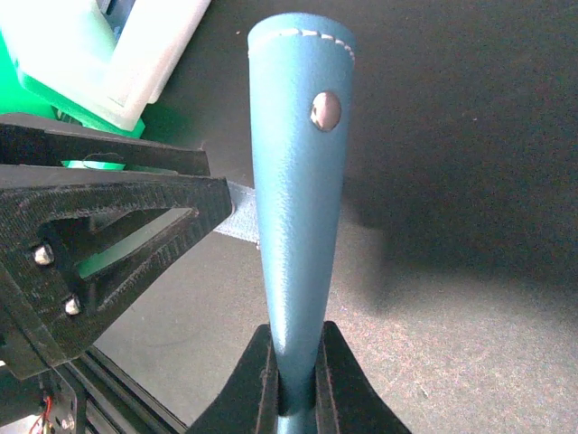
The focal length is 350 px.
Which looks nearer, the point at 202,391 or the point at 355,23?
the point at 355,23

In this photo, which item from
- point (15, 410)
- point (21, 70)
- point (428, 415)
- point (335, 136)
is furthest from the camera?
point (15, 410)

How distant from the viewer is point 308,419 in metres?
0.076

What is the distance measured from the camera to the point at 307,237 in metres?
0.062

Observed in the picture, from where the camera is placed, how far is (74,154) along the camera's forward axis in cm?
13.7

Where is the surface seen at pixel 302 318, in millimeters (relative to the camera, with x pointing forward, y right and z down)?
(64, 3, 18)

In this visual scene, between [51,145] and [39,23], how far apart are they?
15.5 cm

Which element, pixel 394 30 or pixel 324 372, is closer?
pixel 324 372

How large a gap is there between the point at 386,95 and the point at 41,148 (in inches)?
5.48

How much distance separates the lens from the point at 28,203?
3.65 inches

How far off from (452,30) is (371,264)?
0.099m

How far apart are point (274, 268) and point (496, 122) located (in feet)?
0.357

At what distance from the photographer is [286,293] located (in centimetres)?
6.3

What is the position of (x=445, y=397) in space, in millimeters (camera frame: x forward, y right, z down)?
(140, 64, 72)

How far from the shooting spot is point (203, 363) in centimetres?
23.7

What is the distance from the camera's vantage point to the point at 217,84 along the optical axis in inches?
8.65

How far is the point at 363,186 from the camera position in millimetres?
160

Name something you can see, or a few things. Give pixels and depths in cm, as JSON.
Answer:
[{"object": "closed wallet", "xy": [298, 163], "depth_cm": 6.1}]
